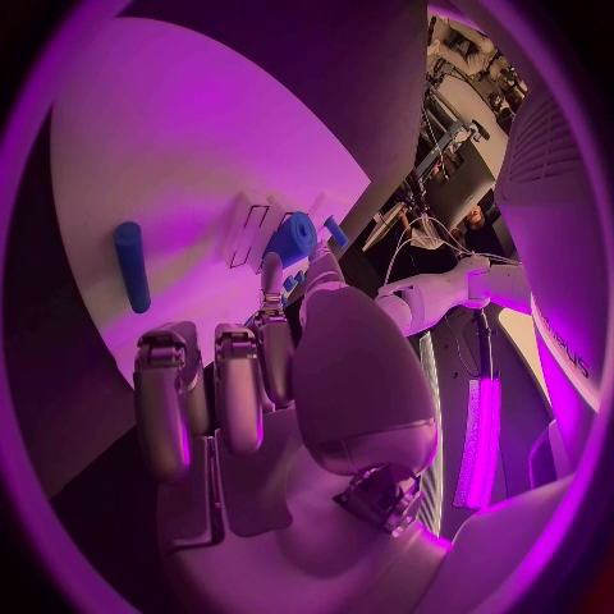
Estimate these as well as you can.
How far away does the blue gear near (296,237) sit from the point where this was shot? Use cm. Maybe 13.6 cm.
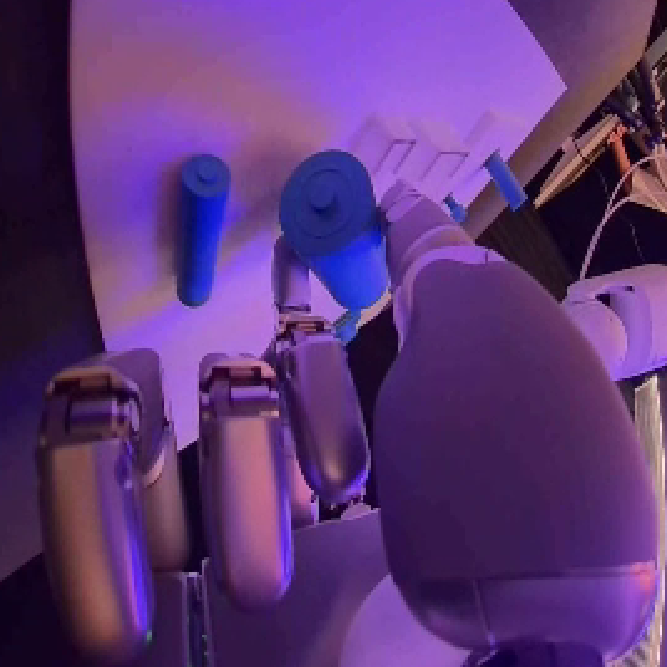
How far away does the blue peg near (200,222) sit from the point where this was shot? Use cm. Maybe 8.9 cm.
